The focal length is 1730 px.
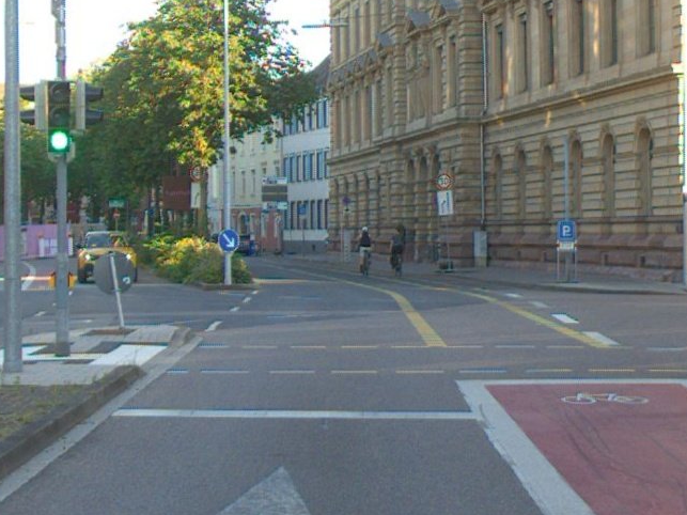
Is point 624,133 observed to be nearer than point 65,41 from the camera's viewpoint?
No

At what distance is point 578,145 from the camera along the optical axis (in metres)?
58.2

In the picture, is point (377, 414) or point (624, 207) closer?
point (377, 414)

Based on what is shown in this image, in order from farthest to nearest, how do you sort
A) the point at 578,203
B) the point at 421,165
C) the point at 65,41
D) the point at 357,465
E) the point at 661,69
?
the point at 421,165
the point at 578,203
the point at 661,69
the point at 65,41
the point at 357,465

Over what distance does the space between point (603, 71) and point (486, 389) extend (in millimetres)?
39316

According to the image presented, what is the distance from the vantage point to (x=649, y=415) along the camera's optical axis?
1436cm

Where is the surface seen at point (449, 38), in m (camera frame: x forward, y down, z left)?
(72.21, -8.74, -4.46)

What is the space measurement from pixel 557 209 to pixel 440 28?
14911 mm

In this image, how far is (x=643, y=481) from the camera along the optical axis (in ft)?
35.2

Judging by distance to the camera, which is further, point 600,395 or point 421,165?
point 421,165

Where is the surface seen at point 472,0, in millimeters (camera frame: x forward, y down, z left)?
(69612, -9943, -5225)

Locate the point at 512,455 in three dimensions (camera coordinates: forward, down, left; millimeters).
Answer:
(11849, 1300, -1158)

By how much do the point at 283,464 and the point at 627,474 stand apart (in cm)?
222

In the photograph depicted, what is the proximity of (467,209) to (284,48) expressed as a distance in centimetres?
1436

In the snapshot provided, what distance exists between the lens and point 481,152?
69517 millimetres

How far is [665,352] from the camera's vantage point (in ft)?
70.5

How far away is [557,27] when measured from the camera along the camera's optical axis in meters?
59.9

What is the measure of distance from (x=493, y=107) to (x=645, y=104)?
18.0 metres

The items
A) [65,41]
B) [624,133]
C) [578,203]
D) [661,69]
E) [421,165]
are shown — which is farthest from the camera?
[421,165]

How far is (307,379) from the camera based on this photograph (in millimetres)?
17743

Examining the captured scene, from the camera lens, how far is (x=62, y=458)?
11.5 m

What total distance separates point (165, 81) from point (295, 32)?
18.4 feet

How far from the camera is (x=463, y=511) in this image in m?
9.57
